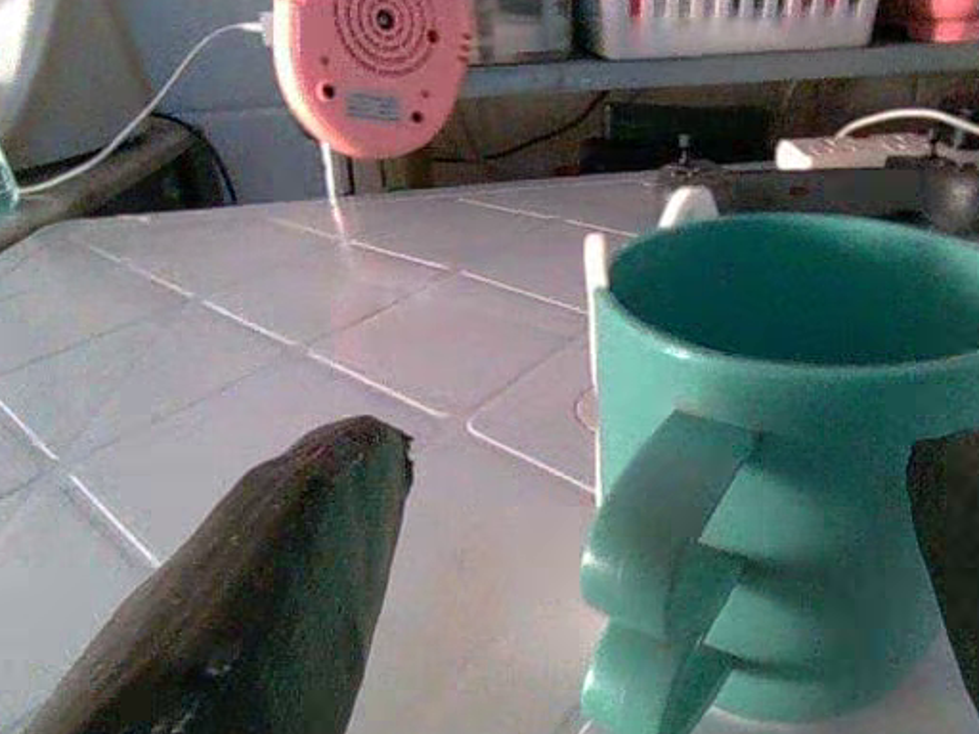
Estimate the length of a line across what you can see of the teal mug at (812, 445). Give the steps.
Real size ~ 11.6 cm
Edges: (805, 719), (818, 216)
Apparent size = sqrt((818 - 805)**2 + (719 - 216)**2) = 503 px
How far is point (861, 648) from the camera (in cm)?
15.4
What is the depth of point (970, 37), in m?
0.605
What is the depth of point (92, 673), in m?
0.056
